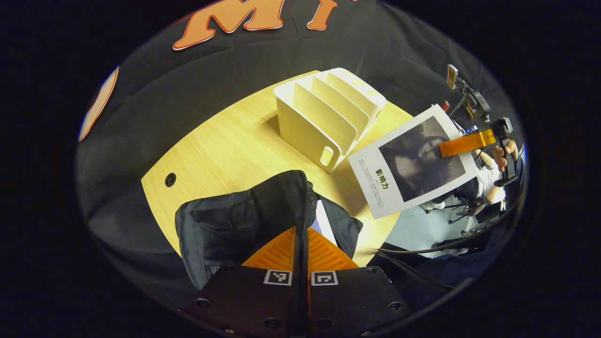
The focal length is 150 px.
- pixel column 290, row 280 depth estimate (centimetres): 6.1
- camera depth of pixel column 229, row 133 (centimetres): 51.2
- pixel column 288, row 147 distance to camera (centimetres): 52.4
